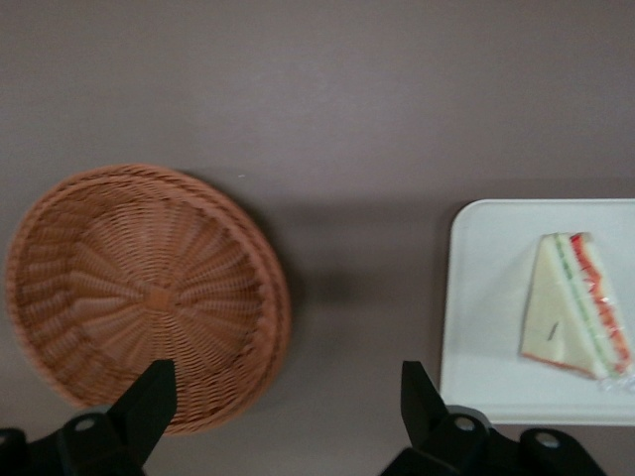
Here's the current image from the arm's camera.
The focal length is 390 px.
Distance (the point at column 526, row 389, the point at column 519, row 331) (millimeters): 75
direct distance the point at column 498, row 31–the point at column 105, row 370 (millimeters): 554
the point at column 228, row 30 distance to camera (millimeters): 376
